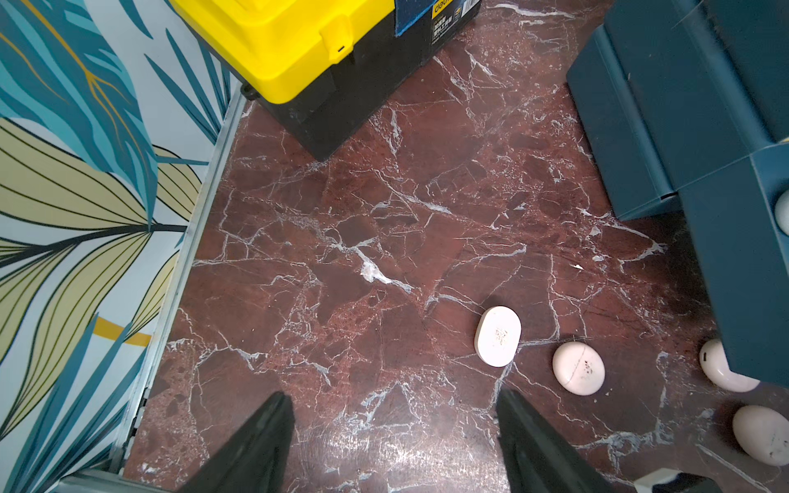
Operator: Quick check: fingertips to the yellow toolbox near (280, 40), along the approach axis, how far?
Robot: It's 19.4 centimetres.
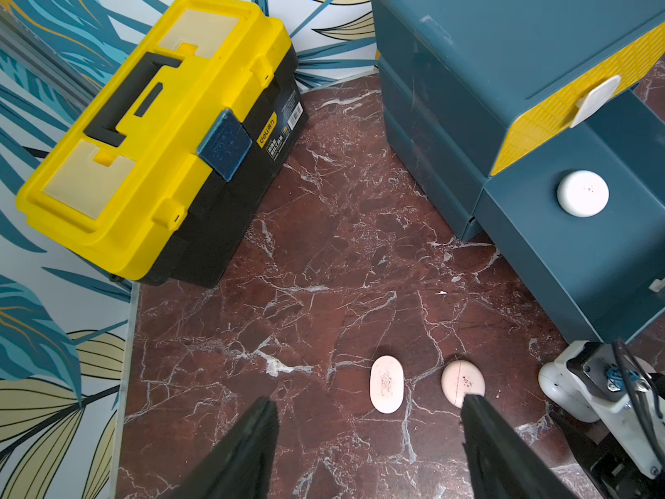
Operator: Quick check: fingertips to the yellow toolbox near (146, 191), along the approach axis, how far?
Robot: It's 22.3 centimetres.
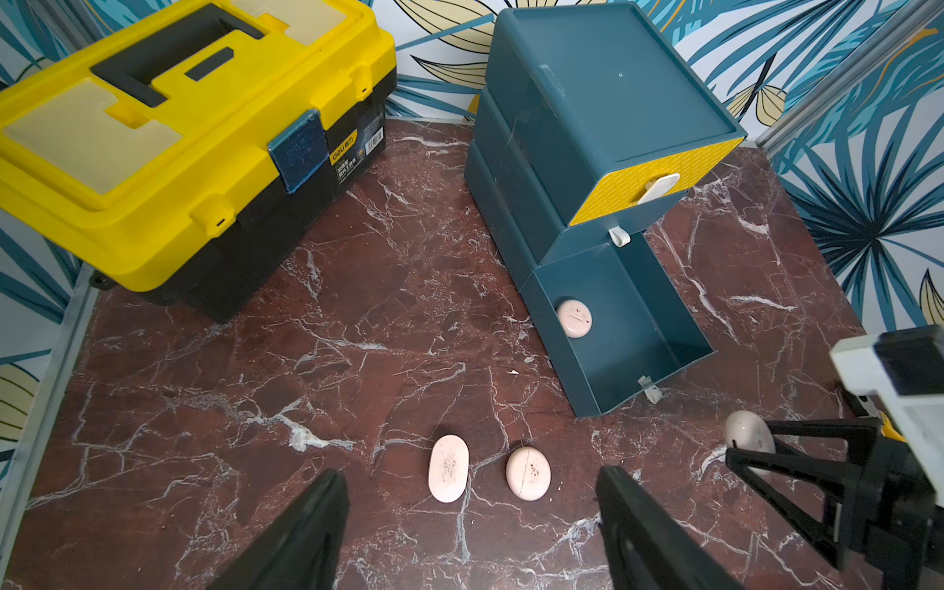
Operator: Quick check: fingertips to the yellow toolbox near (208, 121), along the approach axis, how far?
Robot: It's 23.7 centimetres.
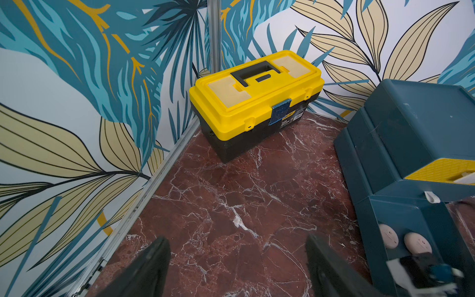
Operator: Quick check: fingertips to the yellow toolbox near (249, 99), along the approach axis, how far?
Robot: It's 32.0 centimetres.
